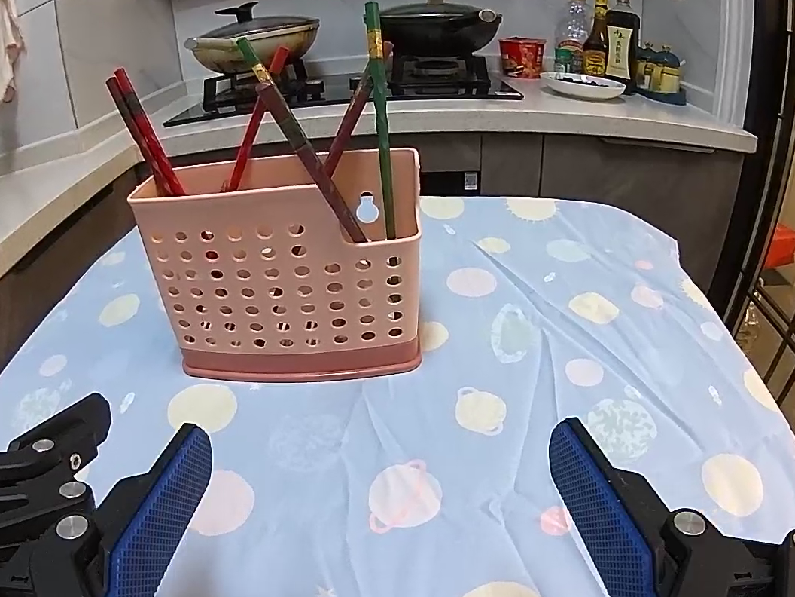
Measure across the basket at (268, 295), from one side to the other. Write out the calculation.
Physical size ≈ 15.9 cm
Edge pixels: (271, 157), (287, 380)
Apparent size = √((287 - 271)² + (380 - 157)²) = 224 px
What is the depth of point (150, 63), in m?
1.053
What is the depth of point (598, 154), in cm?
80.9
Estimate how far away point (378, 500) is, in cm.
24.9
